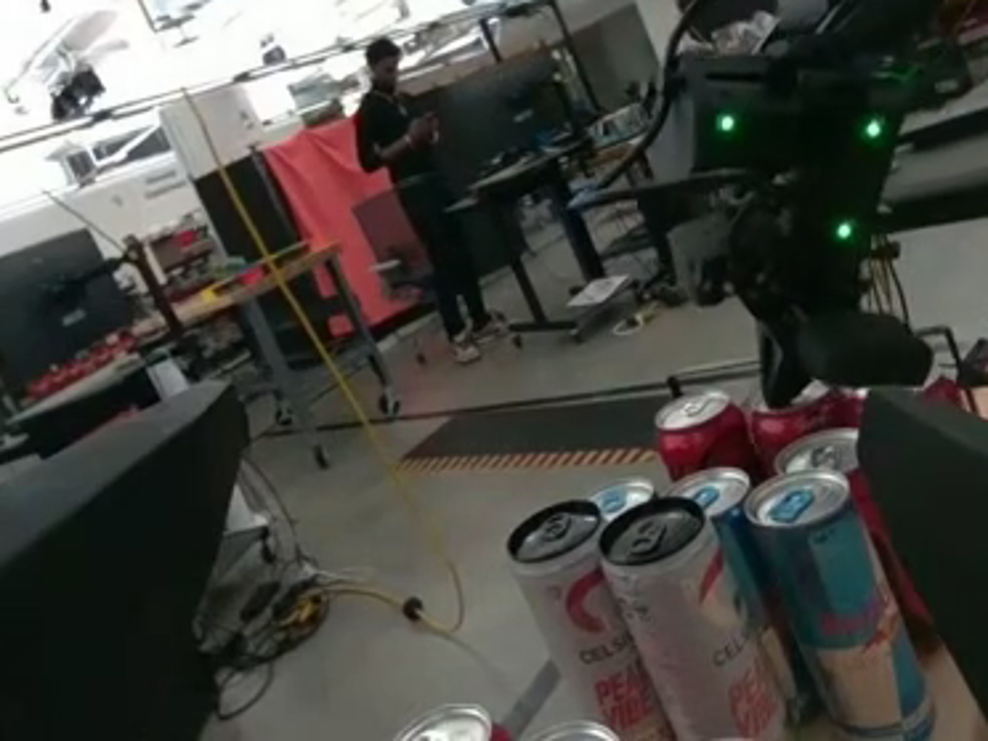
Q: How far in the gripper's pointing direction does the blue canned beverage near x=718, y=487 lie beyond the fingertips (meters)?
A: 0.301 m.
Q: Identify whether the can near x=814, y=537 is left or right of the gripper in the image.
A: Right.
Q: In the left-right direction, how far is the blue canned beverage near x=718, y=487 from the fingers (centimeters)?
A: Right 12.1 cm.
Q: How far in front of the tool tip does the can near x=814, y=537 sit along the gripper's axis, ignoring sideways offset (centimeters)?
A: 24.3 cm.
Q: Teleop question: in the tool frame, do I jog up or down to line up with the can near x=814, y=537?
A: Down.
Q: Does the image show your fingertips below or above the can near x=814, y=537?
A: Above.
